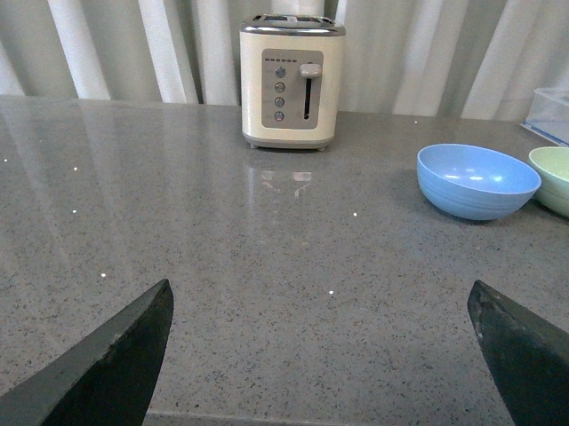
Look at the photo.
distance, fingertips to the green bowl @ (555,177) - 443 mm
